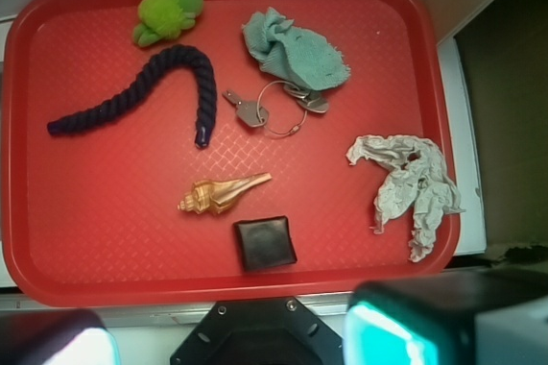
If you measured the blue cloth with a tape, what would you get along its longest side? Measure in cm.
=> 11.3 cm
